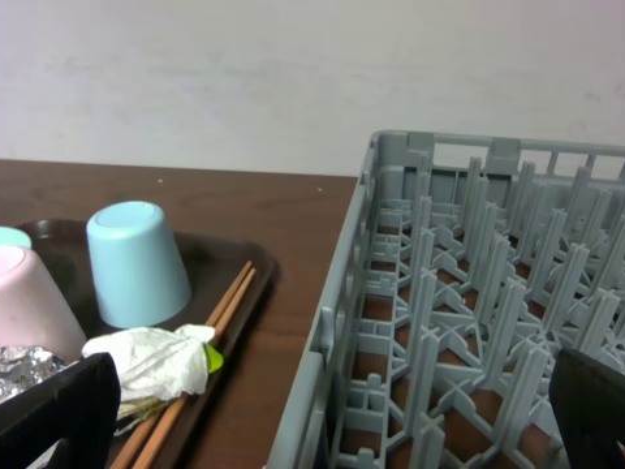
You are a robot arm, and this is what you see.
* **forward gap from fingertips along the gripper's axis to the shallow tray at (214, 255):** 306 millimeters.
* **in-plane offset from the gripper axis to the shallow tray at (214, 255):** 125 millimeters left; 127 millimeters down.
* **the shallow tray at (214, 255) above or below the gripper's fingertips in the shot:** Above.
